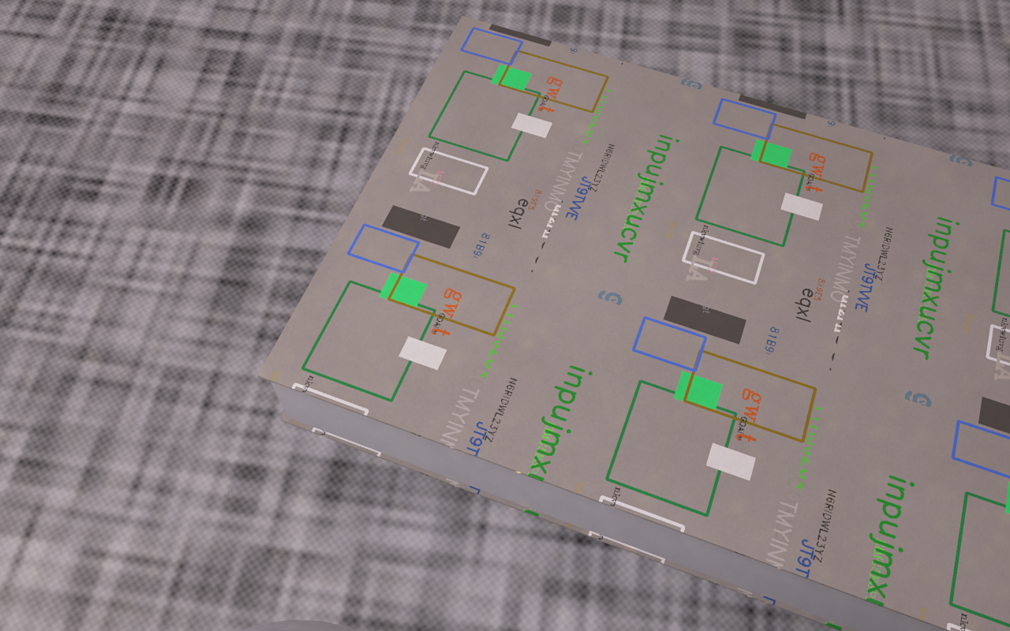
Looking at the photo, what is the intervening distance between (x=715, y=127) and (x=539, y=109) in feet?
0.194

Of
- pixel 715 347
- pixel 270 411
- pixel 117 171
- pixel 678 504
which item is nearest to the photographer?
pixel 678 504

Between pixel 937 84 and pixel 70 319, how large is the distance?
1.094ft

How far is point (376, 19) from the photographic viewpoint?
0.378m

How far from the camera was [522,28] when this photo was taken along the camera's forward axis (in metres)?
0.377

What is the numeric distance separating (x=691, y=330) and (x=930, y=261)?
0.080 m

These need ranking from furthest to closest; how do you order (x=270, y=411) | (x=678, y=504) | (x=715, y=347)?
1. (x=270, y=411)
2. (x=715, y=347)
3. (x=678, y=504)

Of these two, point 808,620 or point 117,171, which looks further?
point 117,171

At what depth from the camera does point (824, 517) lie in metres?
0.244

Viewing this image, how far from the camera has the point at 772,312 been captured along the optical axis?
27.4 cm

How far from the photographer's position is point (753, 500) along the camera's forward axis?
0.246 metres

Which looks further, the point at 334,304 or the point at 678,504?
the point at 334,304

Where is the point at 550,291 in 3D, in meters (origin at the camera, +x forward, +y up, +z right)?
(0.277, 0.007, 0.014)

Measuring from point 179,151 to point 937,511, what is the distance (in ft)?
0.917

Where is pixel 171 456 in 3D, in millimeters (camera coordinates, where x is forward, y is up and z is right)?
(286, -44, -103)

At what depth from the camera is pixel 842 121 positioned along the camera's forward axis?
1.162 ft

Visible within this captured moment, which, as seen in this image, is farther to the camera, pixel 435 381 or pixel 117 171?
pixel 117 171

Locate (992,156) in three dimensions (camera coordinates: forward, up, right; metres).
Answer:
(0.346, 0.060, 0.183)

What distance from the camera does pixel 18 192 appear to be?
1.097 ft

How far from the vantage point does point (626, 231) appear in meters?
0.288

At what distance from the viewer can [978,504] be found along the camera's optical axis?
24.6cm

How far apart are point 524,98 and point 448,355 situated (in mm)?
100

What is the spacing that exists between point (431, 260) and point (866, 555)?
0.147 m
